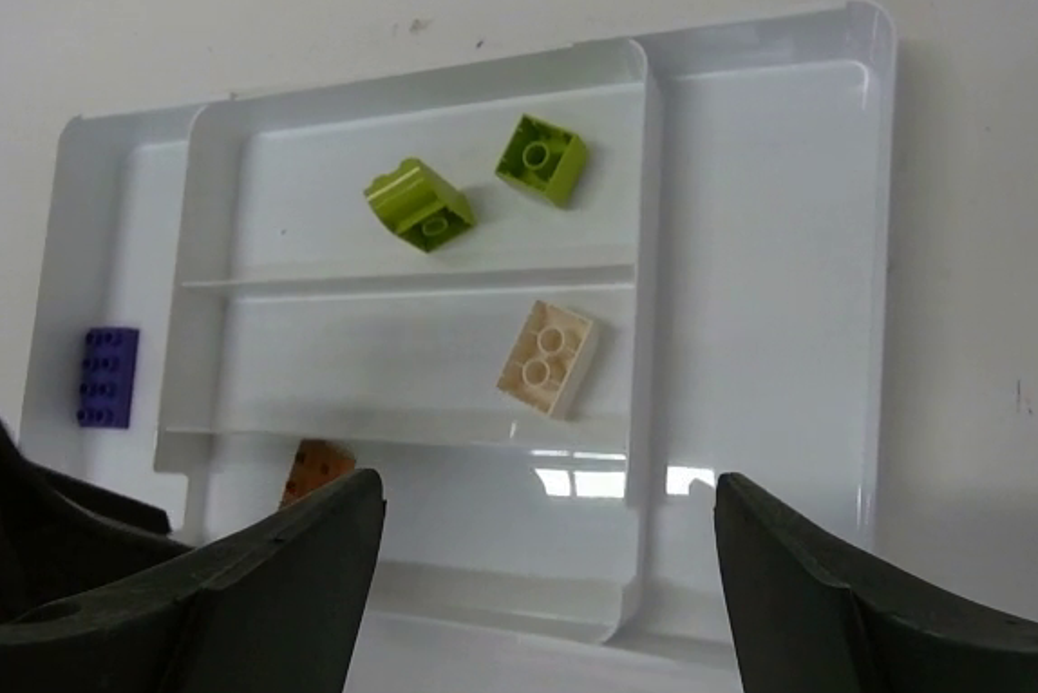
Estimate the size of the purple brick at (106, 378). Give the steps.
Actual size ≈ 6.2 cm
Opposite edges: (102, 428), (112, 327)
Apparent size = sqrt((112 - 102)^2 + (428 - 327)^2) = 101 px
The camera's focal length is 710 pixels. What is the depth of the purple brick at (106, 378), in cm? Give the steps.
Depth = focal length * actual size / apparent size = 710 * 6.2 / 101 = 43.6 cm
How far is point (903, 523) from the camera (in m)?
0.288
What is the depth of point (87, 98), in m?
0.485
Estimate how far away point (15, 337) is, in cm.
48.3
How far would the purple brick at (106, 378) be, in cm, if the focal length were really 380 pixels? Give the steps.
Depth = focal length * actual size / apparent size = 380 * 6.2 / 101 = 23.3 cm
